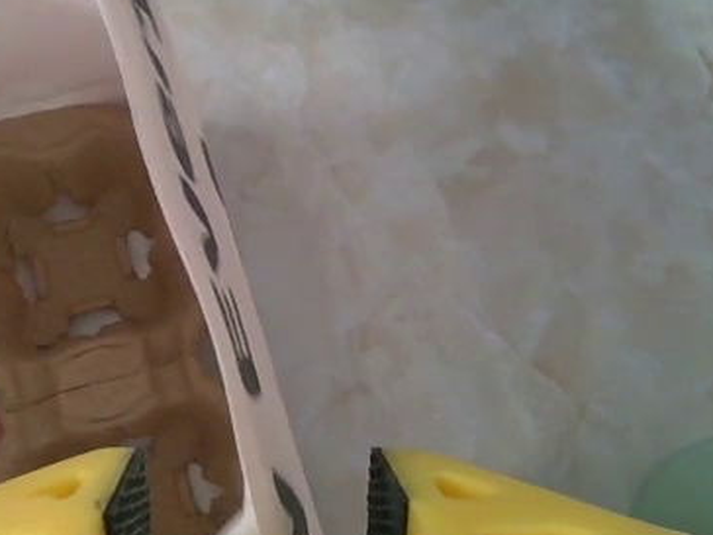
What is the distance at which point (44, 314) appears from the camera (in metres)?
0.297

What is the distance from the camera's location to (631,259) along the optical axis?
0.374 metres

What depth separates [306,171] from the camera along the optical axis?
36.1 cm

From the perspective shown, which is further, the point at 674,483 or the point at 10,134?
the point at 674,483

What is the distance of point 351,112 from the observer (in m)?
0.369

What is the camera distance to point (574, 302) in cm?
36.6

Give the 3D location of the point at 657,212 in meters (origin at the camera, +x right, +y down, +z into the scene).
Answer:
(0.140, -0.027, 0.380)

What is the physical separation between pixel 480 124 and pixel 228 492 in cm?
20.4

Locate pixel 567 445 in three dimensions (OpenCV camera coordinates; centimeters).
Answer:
(8.9, 7.6, 35.4)

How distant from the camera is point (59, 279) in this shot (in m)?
0.301

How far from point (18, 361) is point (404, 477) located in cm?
23.3

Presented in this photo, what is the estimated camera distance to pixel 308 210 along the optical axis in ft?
1.172

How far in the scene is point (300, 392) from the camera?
34.2 cm

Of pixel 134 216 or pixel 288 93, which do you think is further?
pixel 288 93

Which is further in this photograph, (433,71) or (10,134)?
(433,71)

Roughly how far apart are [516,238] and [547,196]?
0.085ft

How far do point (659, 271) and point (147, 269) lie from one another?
23.2cm

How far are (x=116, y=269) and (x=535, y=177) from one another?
0.199 meters

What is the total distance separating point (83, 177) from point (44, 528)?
0.246 meters

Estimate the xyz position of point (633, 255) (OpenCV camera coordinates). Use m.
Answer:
(0.127, -0.006, 0.374)

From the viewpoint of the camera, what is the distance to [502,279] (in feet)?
1.194
